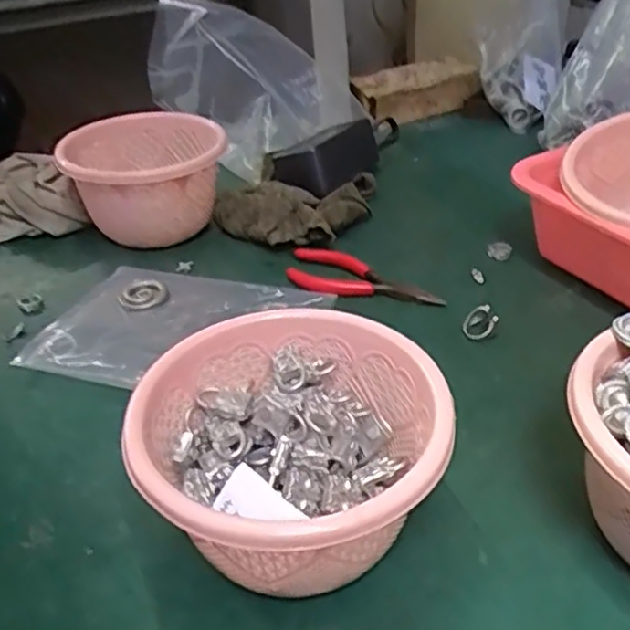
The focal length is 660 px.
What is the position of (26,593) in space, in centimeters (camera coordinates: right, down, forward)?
(-14.3, 13.8, 32.5)

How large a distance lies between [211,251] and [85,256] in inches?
4.39

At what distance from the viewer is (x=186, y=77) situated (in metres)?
0.72

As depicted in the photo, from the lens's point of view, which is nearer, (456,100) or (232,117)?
(232,117)

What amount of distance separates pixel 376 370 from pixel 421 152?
417 mm

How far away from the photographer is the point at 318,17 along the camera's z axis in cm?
71.3

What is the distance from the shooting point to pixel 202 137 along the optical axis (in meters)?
0.63

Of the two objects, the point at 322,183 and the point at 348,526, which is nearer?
the point at 348,526

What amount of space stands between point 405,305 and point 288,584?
267mm

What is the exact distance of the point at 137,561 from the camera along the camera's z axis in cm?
33.6

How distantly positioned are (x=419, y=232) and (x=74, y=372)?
314 millimetres

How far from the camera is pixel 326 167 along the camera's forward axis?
0.62 meters

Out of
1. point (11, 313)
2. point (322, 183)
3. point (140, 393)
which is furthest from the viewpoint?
point (322, 183)

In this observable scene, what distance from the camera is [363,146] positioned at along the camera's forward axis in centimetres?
68.0

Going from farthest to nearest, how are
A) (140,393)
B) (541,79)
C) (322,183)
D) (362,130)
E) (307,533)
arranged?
1. (541,79)
2. (362,130)
3. (322,183)
4. (140,393)
5. (307,533)

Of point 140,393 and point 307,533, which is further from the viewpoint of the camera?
point 140,393

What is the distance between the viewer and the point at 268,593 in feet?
1.01

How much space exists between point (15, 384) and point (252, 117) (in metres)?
0.40

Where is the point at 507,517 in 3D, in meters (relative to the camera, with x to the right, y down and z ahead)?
(0.100, 0.105, 0.342)

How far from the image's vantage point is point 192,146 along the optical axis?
0.64 metres

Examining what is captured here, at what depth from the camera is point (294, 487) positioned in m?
0.32

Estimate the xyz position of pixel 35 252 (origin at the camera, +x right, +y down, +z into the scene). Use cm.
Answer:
(-25.1, -5.6, 58.9)

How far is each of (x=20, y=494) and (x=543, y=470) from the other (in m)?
0.30
